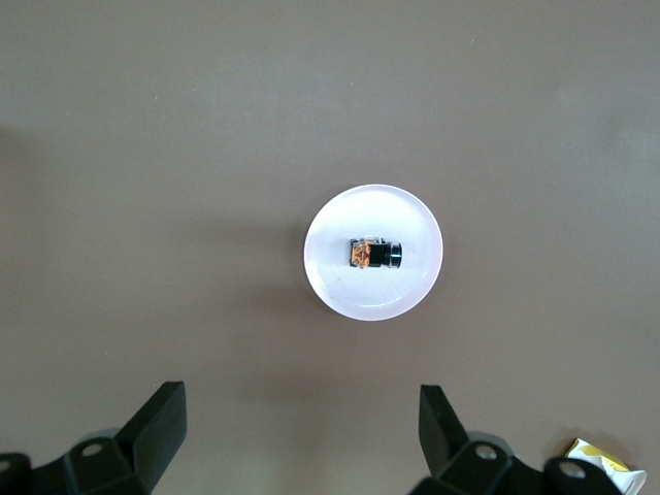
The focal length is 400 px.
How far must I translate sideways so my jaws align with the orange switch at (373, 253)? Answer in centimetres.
Right by 6.8 centimetres.
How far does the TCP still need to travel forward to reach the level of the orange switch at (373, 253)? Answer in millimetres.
358 millimetres.
